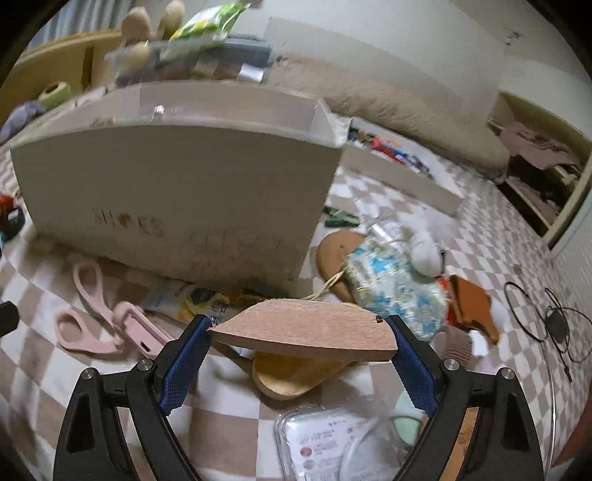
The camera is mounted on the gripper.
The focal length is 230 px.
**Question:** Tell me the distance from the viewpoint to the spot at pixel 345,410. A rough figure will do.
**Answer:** 116 millimetres

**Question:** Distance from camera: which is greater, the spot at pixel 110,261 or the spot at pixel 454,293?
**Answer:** the spot at pixel 454,293

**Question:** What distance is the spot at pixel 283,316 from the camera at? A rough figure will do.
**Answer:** 105 millimetres

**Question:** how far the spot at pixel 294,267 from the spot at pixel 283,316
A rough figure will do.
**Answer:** 41 millimetres

